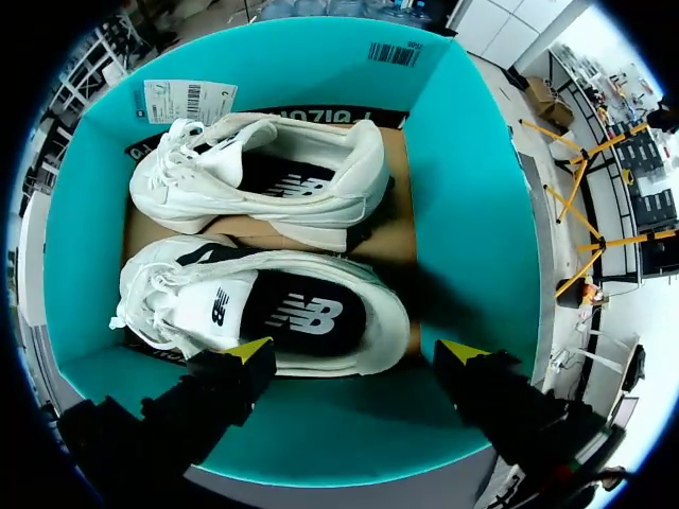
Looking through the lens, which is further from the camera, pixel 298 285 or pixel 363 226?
pixel 363 226

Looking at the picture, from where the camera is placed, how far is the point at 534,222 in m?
0.08

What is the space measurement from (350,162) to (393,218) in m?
0.12

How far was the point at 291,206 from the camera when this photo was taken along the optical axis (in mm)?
132

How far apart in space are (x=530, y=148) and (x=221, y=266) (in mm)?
600

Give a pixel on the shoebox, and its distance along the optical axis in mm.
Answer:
(467, 190), 135 mm

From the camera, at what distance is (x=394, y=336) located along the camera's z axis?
10.6 cm

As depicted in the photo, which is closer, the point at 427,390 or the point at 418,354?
the point at 427,390

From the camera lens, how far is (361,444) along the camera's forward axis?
9.3cm

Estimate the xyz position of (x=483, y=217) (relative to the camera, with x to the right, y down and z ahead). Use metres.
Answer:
(0.080, -0.027, 0.122)

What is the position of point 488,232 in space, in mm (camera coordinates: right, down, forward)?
(81, -17, 118)

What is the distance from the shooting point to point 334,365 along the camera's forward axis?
12.7 cm

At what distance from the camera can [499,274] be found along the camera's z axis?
0.360ft

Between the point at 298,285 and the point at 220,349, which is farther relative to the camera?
the point at 298,285

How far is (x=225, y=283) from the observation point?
0.12 metres

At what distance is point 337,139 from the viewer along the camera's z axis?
0.468 feet

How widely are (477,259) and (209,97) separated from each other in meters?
0.28

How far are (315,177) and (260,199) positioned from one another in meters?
0.07
